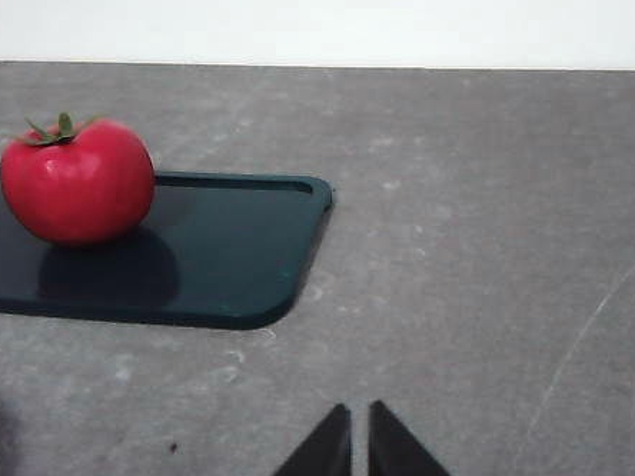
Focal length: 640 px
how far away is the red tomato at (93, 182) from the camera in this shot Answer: 35.7 cm
